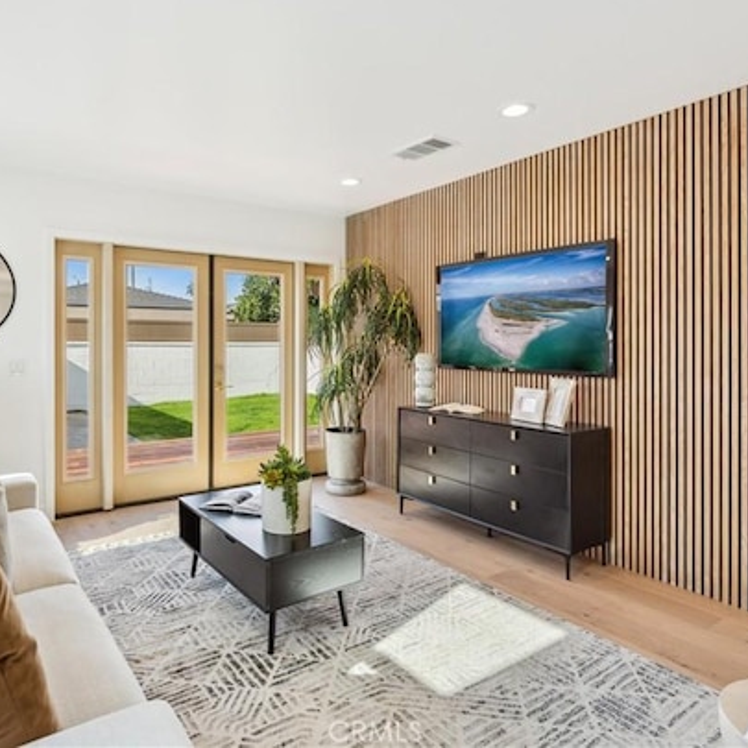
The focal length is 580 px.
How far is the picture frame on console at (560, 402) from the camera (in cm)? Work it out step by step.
Edges: (564, 377), (557, 428)
Real size ≈ 30.7 cm
Apparent size = √((564 - 557)² + (428 - 377)²) = 51 px
Depth = focal length × real size / apparent size = 580 × 30.7 / 51 = 349.1 cm
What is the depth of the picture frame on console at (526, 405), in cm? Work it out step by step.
Edges: (531, 387), (526, 423)
Real size ≈ 22.7 cm
Apparent size = √((531 - 526)² + (423 - 387)²) = 36 px
Depth = focal length × real size / apparent size = 580 × 22.7 / 36 = 365.7 cm
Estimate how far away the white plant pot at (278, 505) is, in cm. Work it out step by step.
Edges: (300, 481), (300, 534)
Real size ≈ 23.8 cm
Apparent size = 534 - 481 = 53 px
Depth = focal length × real size / apparent size = 580 × 23.8 / 53 = 260.5 cm
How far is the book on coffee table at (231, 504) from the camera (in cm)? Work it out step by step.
Edges: (202, 505), (260, 510)
Real size ≈ 30.4 cm
Apparent size = √((260 - 202)² + (510 - 505)²) = 58 px
Depth = focal length × real size / apparent size = 580 × 30.4 / 58 = 304.0 cm
